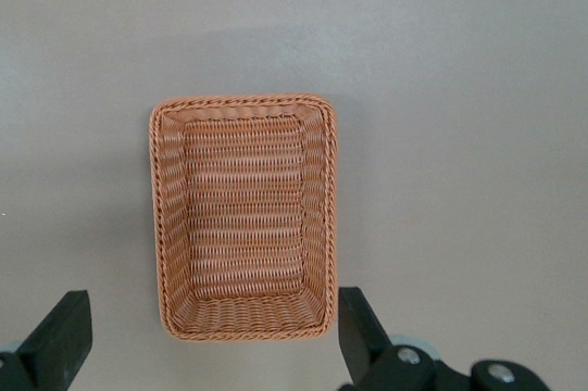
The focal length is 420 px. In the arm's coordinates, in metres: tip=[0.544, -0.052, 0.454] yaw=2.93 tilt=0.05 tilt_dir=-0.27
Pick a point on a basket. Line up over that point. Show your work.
Basket: pixel (244, 165)
Where the gripper would land: (247, 149)
Error right in the image ≈ -0.005 m
Error up in the image ≈ -0.024 m
Image right, in the arm's axes = (cos(yaw), sin(yaw)) = (cos(2.93), sin(2.93)) = (-0.978, 0.210)
Image up, in the arm's axes = (-sin(yaw), cos(yaw)) = (-0.210, -0.978)
Move = error right × image right + error up × image up = -0.005 × (-0.978, 0.210) + (-0.024) × (-0.210, -0.978) = (0.010, 0.022) m
Goal = tip + move = (0.544, -0.052) + (0.010, 0.022) = (0.554, -0.030) m
Distance to move = √(0.010² + 0.022²) = 0.024 m
Lined up before moving (within 0.02 m)? 0.024 ≥ 0.02, so no
